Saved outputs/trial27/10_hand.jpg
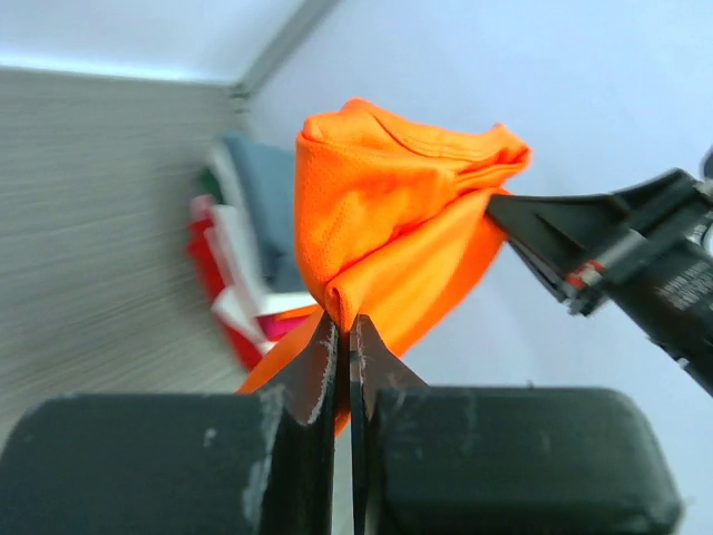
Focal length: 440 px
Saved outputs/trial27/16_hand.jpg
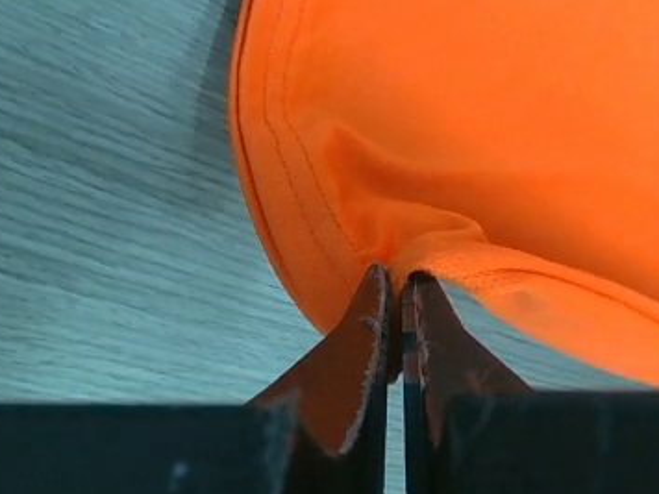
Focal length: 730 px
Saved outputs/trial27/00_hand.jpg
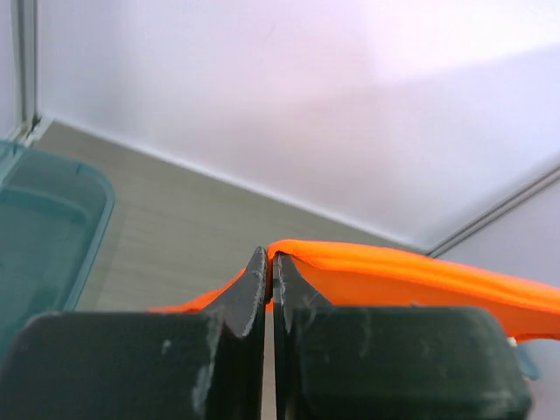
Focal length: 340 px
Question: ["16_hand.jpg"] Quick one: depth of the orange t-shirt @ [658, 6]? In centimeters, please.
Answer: 24.5 cm

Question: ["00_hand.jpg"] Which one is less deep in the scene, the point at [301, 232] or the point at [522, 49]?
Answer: The point at [522, 49]

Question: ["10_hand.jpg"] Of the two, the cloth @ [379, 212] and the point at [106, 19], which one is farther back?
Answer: The point at [106, 19]

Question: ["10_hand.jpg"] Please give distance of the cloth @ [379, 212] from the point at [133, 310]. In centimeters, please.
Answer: 40.5 cm

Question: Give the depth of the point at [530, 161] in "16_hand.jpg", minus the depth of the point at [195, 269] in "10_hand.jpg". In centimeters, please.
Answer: -30.8 cm

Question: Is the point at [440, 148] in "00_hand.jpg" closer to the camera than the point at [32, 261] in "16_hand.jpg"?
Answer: Nope

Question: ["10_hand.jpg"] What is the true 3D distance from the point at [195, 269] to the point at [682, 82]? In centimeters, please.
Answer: 58.9 cm

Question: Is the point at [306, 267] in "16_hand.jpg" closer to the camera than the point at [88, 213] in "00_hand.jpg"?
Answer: Yep

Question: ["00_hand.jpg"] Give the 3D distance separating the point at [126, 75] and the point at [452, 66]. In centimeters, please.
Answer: 65.6 cm

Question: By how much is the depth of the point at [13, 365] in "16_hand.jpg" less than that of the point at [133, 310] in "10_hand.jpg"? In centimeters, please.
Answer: 28.3 cm

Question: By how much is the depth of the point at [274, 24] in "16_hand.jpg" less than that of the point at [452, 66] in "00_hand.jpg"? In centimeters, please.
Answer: 49.3 cm

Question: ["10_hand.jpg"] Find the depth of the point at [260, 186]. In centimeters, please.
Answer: 48.8 cm

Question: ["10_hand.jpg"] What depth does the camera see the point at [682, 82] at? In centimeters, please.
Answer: 45.9 cm

